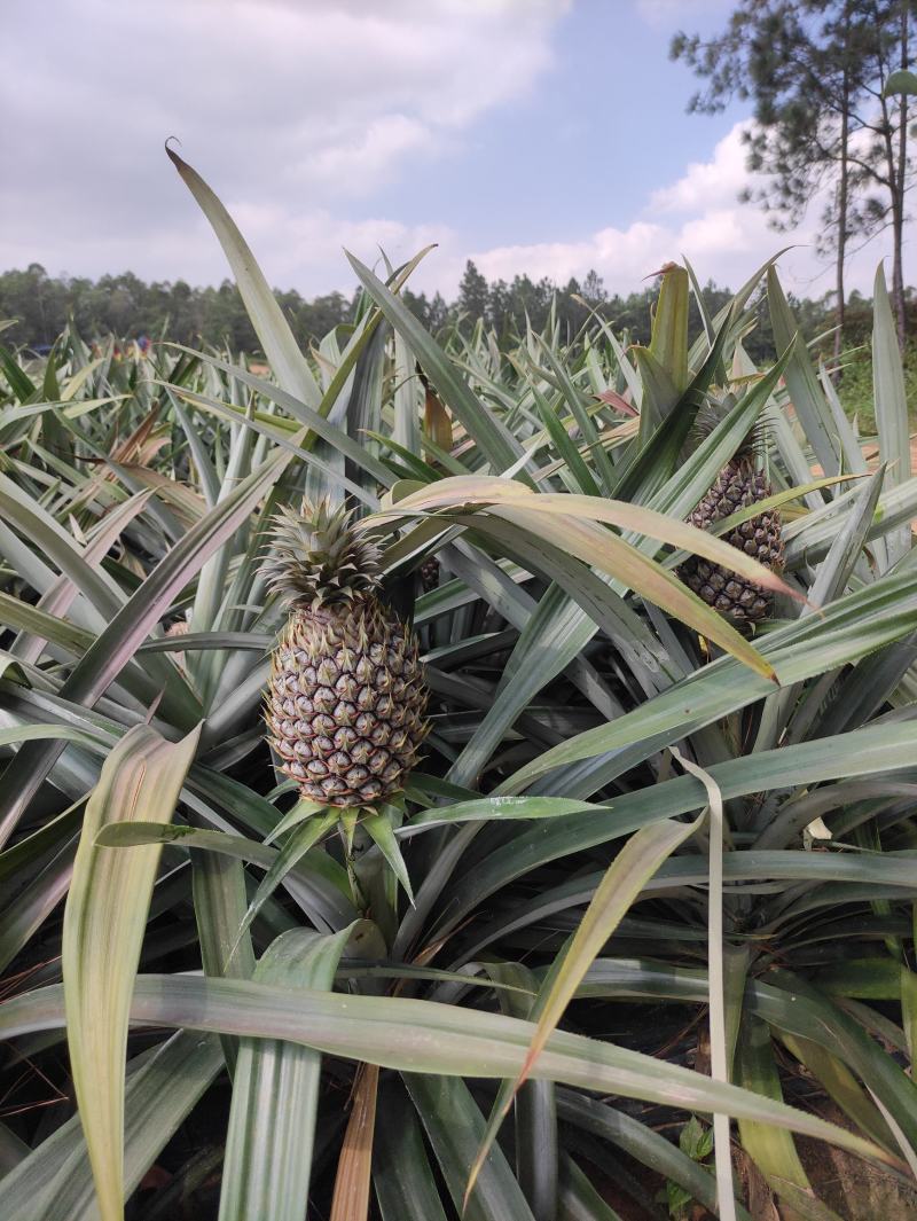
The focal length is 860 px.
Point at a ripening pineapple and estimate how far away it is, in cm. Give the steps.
Position in the image: (339, 665)
Edge pixels: (315, 507), (361, 805)
Apparent size = √((361 − 315)² + (805 − 507)²) = 302 px
Physical size ≈ 21.4 cm
Distance from the camera = focal length × physical size ÷ apparent size = 860 × 21.4 ÷ 302 = 60.9 cm
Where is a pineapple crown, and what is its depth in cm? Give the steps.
Position in the image: (319, 557)
Edge pixels: (273, 544), (377, 573)
Apparent size = √((377 − 273)² + (573 − 544)²) = 108 px
Physical size ≈ 7.7 cm
Distance from the camera = focal length × physical size ÷ apparent size = 860 × 7.7 ÷ 108 = 61.3 cm
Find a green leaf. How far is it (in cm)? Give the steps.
Position in the image: (586, 952)
Edge pixels: (465, 1200), (667, 820)
Apparent size = √((667 − 465)² + (1200 − 820)²) = 430 px
Physical size ≈ 24.4 cm
Distance from the camera = focal length × physical size ÷ apparent size = 860 × 24.4 ÷ 430 = 48.8 cm
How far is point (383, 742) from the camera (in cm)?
61.1
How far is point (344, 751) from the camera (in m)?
0.607
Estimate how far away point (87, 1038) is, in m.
0.453
